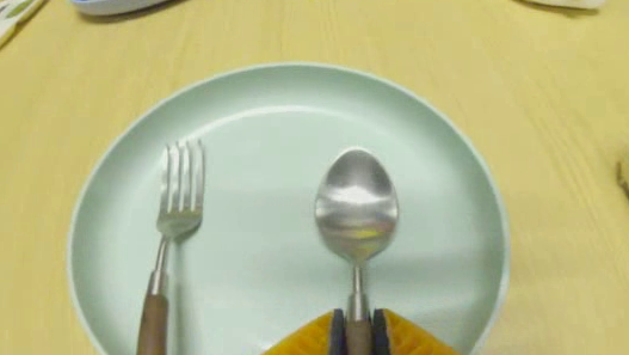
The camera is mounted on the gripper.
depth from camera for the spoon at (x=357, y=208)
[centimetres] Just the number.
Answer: 18.3
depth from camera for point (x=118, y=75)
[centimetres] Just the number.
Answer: 27.7
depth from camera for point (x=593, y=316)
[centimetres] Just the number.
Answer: 14.8
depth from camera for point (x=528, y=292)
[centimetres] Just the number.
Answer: 16.3
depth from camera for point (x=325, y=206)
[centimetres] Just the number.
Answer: 18.8
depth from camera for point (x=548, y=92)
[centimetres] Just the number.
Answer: 24.2
